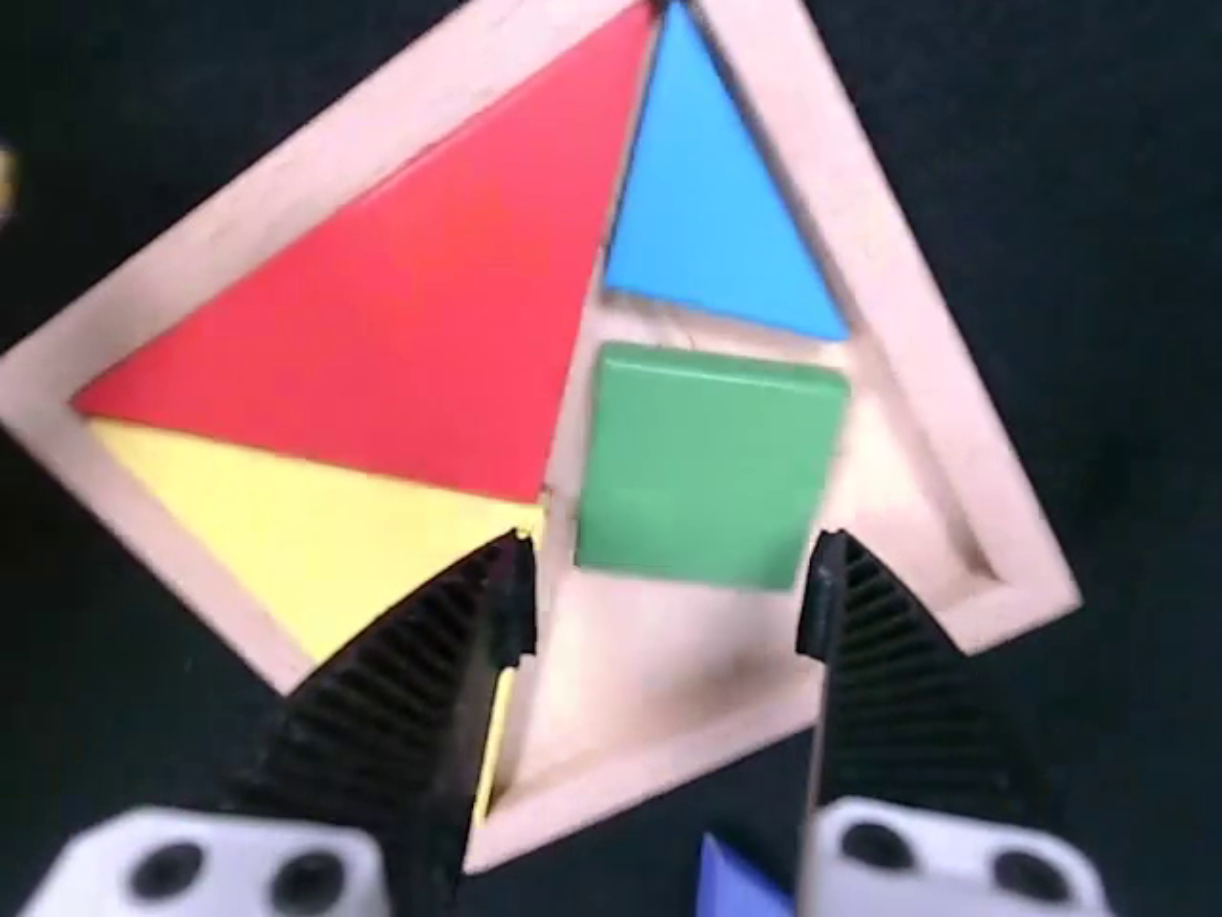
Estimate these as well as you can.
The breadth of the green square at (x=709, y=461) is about 3.9 cm.
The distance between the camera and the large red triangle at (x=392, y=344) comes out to 13.2 cm.
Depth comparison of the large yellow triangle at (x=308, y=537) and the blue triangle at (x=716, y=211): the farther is the large yellow triangle.
